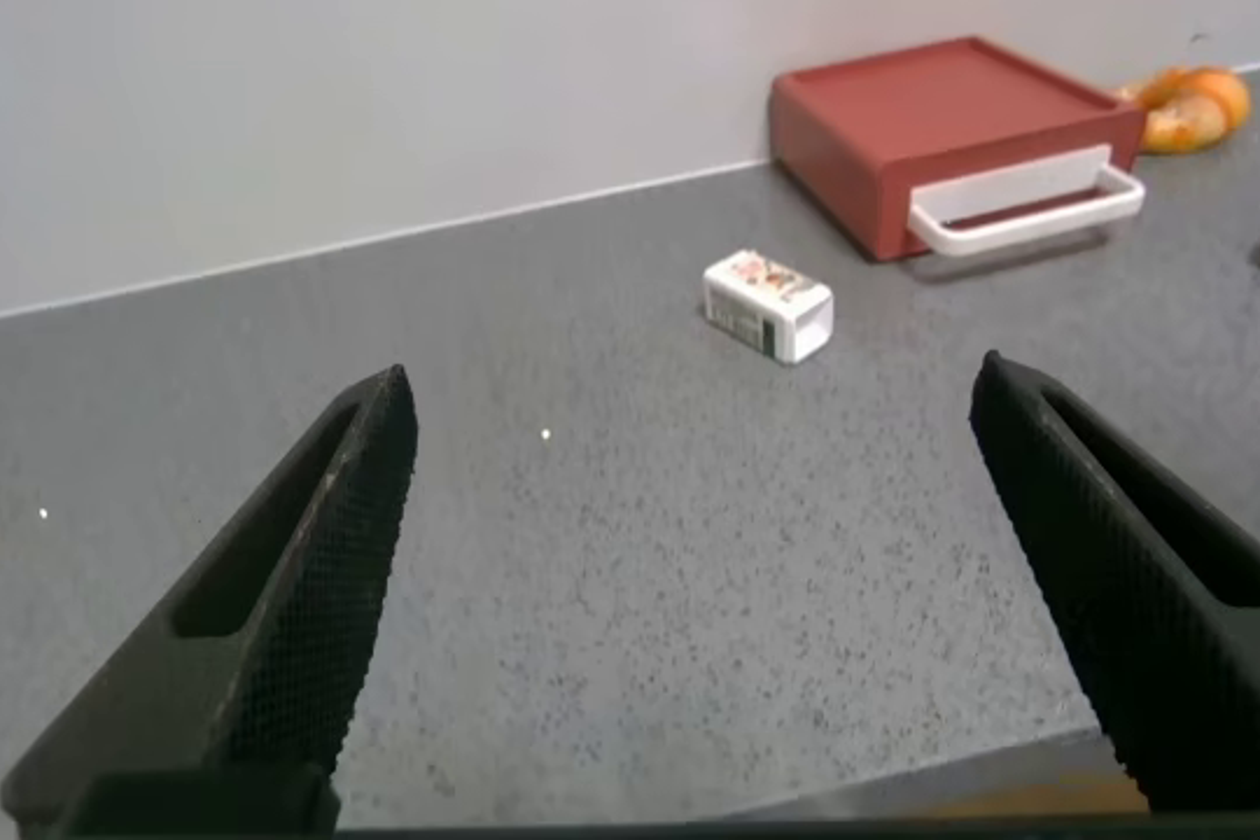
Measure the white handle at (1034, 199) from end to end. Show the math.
Physical size ≈ 15.6 cm
Opposite edges: (911, 228), (1134, 177)
Size in pixels = √((1134 - 911)² + (228 - 177)²) = 229 px
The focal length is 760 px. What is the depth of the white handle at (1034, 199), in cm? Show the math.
Distance from the camera = focal length × physical size / size in pixels = 760 × 15.6 / 229 = 51.8 cm
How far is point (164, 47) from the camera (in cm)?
58.2
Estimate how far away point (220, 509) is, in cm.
44.5
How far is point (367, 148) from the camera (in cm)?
65.1
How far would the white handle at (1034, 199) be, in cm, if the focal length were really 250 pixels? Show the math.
Distance from the camera = focal length × physical size / size in pixels = 250 × 15.6 / 229 = 17.0 cm
